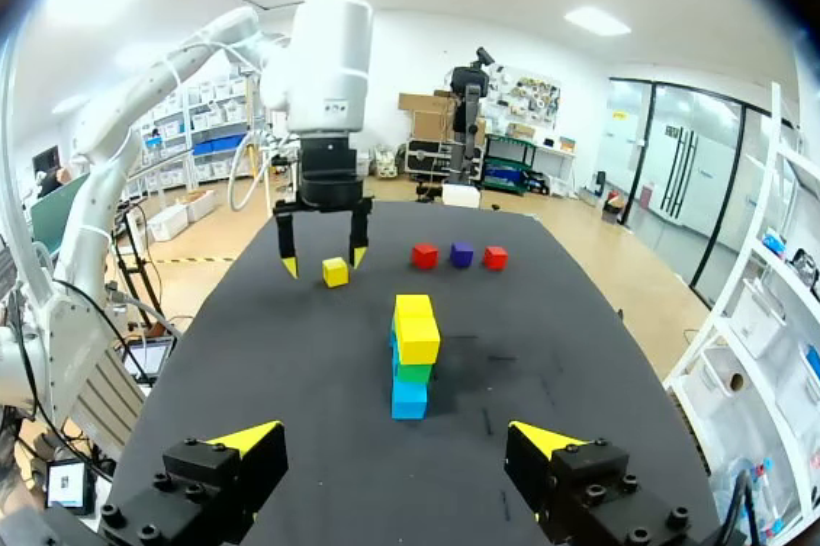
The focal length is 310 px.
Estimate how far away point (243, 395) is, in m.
0.285
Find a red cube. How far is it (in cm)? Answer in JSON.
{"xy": [495, 256], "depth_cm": 50.9}
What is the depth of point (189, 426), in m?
0.244
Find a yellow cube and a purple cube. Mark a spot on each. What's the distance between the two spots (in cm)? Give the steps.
Yellow cube: pixel (418, 333), depth ≈ 24.9 cm
Purple cube: pixel (460, 256), depth ≈ 50.9 cm
Gap across the image ≈ 14.4 cm
Depth gap = 50.9 - 24.9 = 26.0 cm
Total distance = sqrt(gap across the image^2 + depth gap^2) = sqrt(14.4^2 + 26.0^2) = 29.7 cm
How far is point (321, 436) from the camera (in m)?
0.262
